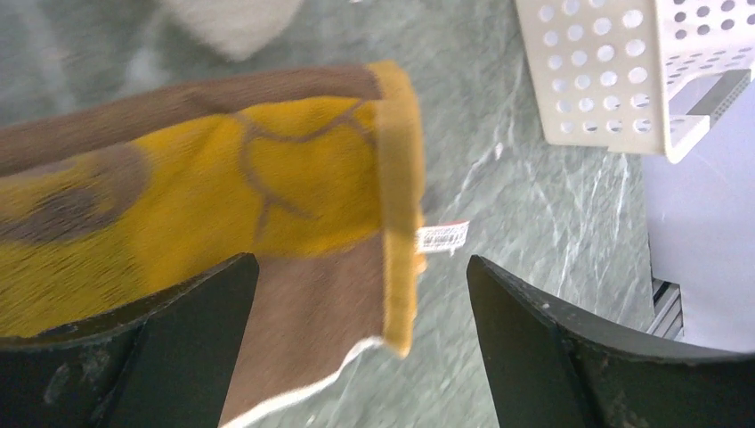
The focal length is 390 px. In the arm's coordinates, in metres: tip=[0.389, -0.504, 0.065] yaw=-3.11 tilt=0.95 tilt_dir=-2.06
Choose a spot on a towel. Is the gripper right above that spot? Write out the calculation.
Towel: at (260, 164)
Going straight down, the gripper lands at: (330, 250)
Offset right in the picture ~ -0.031 m
Offset up in the picture ~ 0.037 m
Picture right, in the arm's axes = (cos(yaw), sin(yaw)) = (cos(-3.11), sin(-3.11)) = (-1.000, -0.032)
Picture up, in the arm's axes = (-sin(yaw), cos(yaw)) = (0.032, -1.000)
Move = offset right * picture right + offset up * picture up = -0.031 * (-1.000, -0.032) + 0.037 * (0.032, -1.000) = (0.032, -0.036) m
Target = tip + move = (0.389, -0.504) + (0.032, -0.036) = (0.421, -0.540) m
Distance to move = sqrt(0.032**2 + (-0.036)**2) = 0.048 m
Lined up (within 0.02 m)? 0.048 >= 0.02, so no
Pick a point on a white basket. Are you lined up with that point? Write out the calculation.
White basket: at (617, 51)
Going straight down, the gripper lands at: (330, 250)
Offset right in the picture ~ 0.152 m
Offset up in the picture ~ 0.102 m
Picture right, in the arm's axes = (cos(yaw), sin(yaw)) = (cos(-3.11), sin(-3.11)) = (-1.000, -0.032)
Picture up, in the arm's axes = (-sin(yaw), cos(yaw)) = (0.032, -1.000)
Move = offset right * picture right + offset up * picture up = 0.152 * (-1.000, -0.032) + 0.102 * (0.032, -1.000) = (-0.149, -0.107) m
Target = tip + move = (0.389, -0.504) + (-0.149, -0.107) = (0.240, -0.611) m
Distance to move = sqrt((-0.149)**2 + (-0.107)**2) = 0.183 m
Lined up (within 0.02 m)? 0.183 >= 0.02, so no
